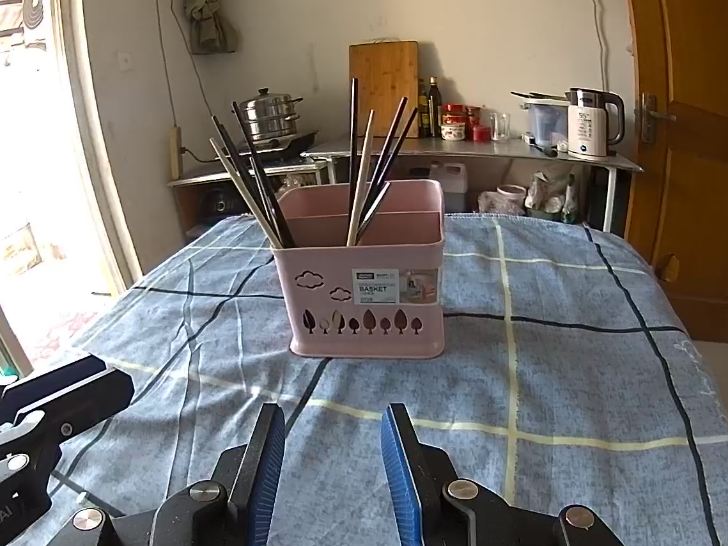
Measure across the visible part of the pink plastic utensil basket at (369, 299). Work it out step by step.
True span ~ 13.8 cm
Edge pixels: (277, 269), (441, 269)
Span in pixels = 441 - 277 = 164 px
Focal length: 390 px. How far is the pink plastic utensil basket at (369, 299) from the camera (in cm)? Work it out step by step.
Depth = focal length * true span / span in pixels = 390 * 13.8 / 164 = 32.8 cm
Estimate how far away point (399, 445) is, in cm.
9.8
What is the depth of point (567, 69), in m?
1.162
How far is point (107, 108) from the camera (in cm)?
118.2
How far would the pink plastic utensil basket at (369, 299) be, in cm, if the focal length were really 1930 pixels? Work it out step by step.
Depth = focal length * true span / span in pixels = 1930 * 13.8 / 164 = 162.4 cm
